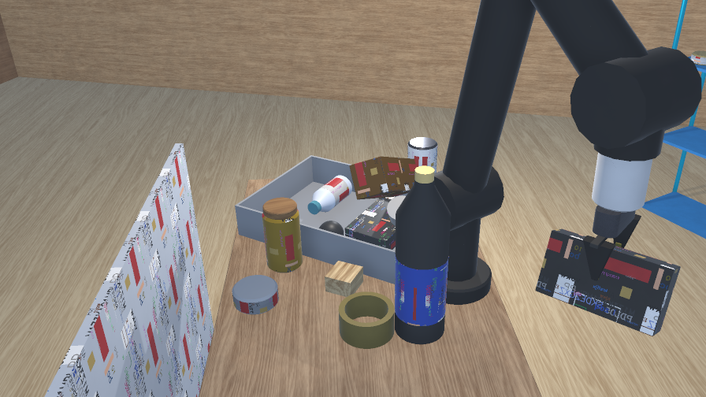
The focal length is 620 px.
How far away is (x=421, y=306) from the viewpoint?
3.388 feet

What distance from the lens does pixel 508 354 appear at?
1045mm

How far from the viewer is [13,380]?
1.873 meters

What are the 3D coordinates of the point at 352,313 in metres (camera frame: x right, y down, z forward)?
(-0.001, 0.208, 1.127)

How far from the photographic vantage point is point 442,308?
41.59 inches

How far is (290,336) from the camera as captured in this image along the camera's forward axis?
1098 mm

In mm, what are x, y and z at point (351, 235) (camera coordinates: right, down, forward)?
(-4, 78, 1330)

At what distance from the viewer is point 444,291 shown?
104.6 cm

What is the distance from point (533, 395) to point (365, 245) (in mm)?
421

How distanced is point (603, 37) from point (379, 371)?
1.977ft

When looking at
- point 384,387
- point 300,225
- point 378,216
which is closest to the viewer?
point 384,387

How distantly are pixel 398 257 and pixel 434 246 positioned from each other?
0.070m

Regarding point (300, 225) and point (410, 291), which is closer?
point (410, 291)

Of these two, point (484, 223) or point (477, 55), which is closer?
point (477, 55)

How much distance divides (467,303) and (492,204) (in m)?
0.195

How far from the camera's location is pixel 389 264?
1.210 metres

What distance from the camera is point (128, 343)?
1125mm
